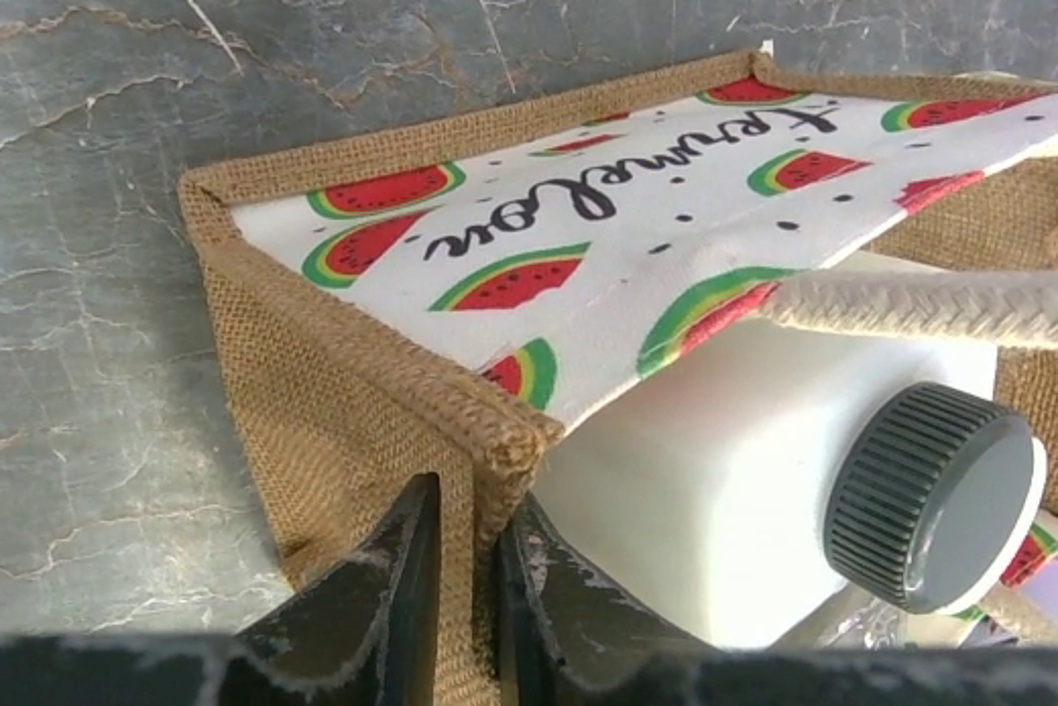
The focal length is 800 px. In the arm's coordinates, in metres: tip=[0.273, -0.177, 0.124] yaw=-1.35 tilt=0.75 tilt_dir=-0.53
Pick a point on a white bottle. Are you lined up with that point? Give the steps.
White bottle: pixel (729, 489)
Going straight down, the gripper lands at: (263, 338)
Offset right in the picture ≈ 0.018 m
Offset up in the picture ≈ 0.014 m (as if seen from straight overhead; perspective puts the point's pixel below the landing spot)
Picture right, in the arm's axes = (cos(yaw), sin(yaw)) = (cos(-1.35), sin(-1.35)) = (0.219, -0.976)
Picture up, in the arm's axes = (-sin(yaw), cos(yaw)) = (0.976, 0.219)
Move = offset right × picture right + offset up × picture up = 0.018 × (0.219, -0.976) + 0.014 × (0.976, 0.219) = (0.018, -0.015) m
New position = tip + move = (0.273, -0.177) + (0.018, -0.015) = (0.291, -0.192) m
Distance to move = √(0.018² + (-0.015)²) = 0.023 m
Lined up (within 0.02 m)? 0.023 ≥ 0.02, so no
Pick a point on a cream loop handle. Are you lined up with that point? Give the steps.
Cream loop handle: pixel (953, 306)
Going straight down, the gripper lands at: (263, 338)
Offset right in the picture ≈ 0.035 m
Offset up in the picture ≈ 0.043 m
Picture right, in the arm's axes = (cos(yaw), sin(yaw)) = (cos(-1.35), sin(-1.35)) = (0.219, -0.976)
Picture up, in the arm's axes = (-sin(yaw), cos(yaw)) = (0.976, 0.219)
Move = offset right × picture right + offset up × picture up = 0.035 × (0.219, -0.976) + 0.043 × (0.976, 0.219) = (0.050, -0.025) m
New position = tip + move = (0.273, -0.177) + (0.050, -0.025) = (0.323, -0.202) m
Distance to move = √(0.050² + (-0.025)²) = 0.056 m
Lined up (within 0.02 m)? 0.056 ≥ 0.02, so no
